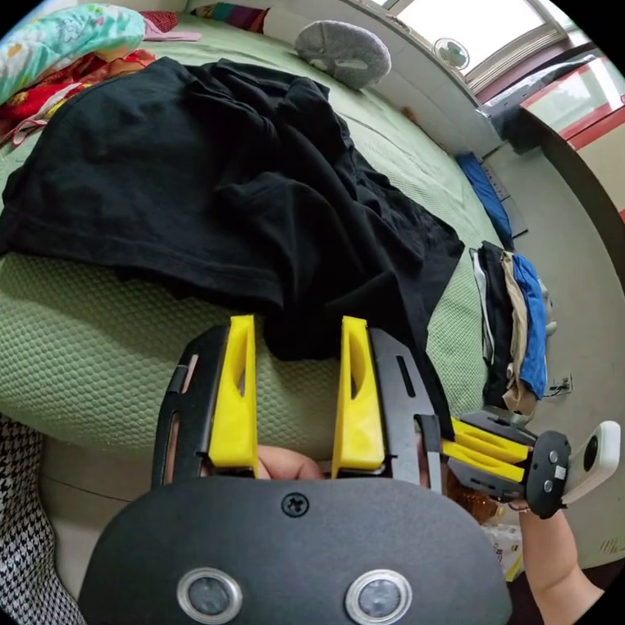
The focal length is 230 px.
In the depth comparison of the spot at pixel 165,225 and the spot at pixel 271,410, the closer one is the spot at pixel 165,225.
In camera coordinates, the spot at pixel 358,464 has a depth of 0.060 m.
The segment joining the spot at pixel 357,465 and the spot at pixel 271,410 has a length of 0.117 m.
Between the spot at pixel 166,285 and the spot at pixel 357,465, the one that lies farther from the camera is the spot at pixel 166,285.
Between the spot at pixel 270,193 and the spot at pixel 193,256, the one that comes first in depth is the spot at pixel 193,256.
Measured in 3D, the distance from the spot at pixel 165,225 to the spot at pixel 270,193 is 0.077 m.
